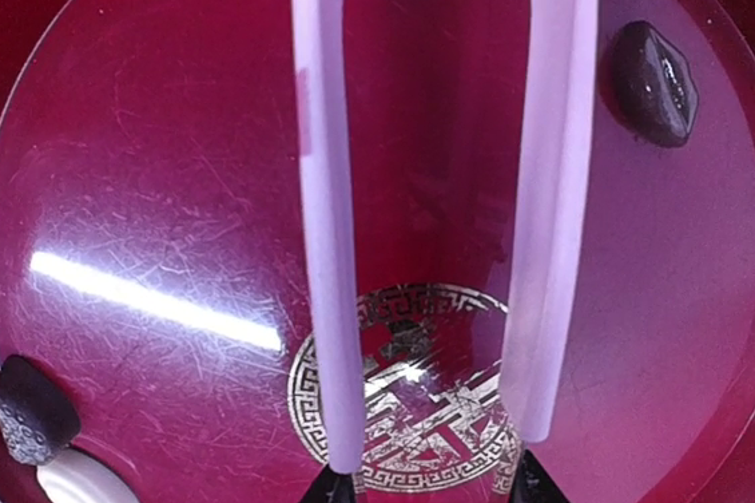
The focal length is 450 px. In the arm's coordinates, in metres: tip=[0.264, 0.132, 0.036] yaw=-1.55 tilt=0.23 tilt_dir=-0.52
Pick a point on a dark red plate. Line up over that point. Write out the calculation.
Dark red plate: pixel (148, 272)
Spot straight below the gripper: (421, 411)
Offset right in the picture: about -0.067 m
Offset up in the picture: about 0.043 m
Picture right, in the arm's axes = (cos(yaw), sin(yaw)) = (cos(-1.55), sin(-1.55)) = (0.021, -1.000)
Picture up, in the arm's axes = (-sin(yaw), cos(yaw)) = (1.000, 0.021)
Move = offset right * picture right + offset up * picture up = -0.067 * (0.021, -1.000) + 0.043 * (1.000, 0.021) = (0.042, 0.068) m
New position = tip + move = (0.264, 0.132) + (0.042, 0.068) = (0.306, 0.200) m
Length of the move = sqrt(0.042^2 + 0.068^2) = 0.080 m
Lined up before the move (within 0.02 m)? 0.080 >= 0.02, so no
